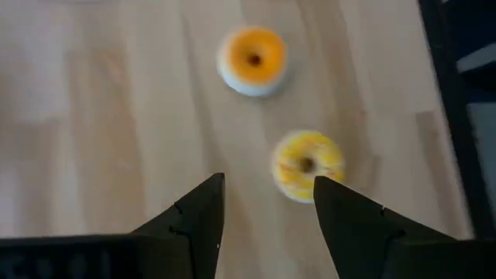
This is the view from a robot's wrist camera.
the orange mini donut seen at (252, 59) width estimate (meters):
0.046
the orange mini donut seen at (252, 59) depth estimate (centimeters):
17.4
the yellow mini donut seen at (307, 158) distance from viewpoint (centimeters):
17.1
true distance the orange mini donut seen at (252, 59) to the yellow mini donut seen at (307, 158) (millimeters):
78
